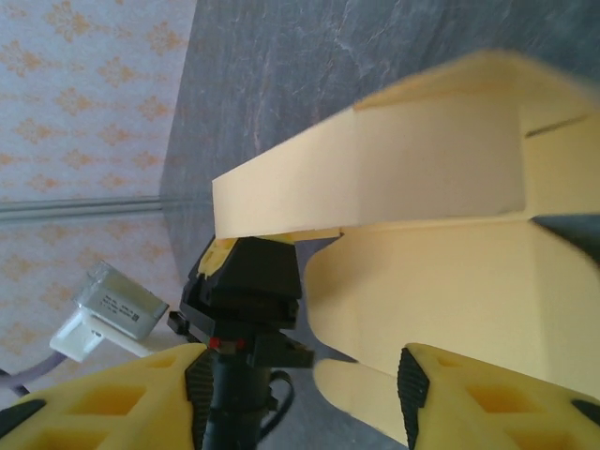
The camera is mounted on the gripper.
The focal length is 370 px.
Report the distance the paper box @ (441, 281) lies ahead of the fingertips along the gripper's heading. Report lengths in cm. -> Approximately 11 cm.
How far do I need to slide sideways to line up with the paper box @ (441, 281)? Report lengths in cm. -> Right by 8 cm.
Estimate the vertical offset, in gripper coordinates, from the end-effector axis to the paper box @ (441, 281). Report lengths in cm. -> Down by 5 cm.
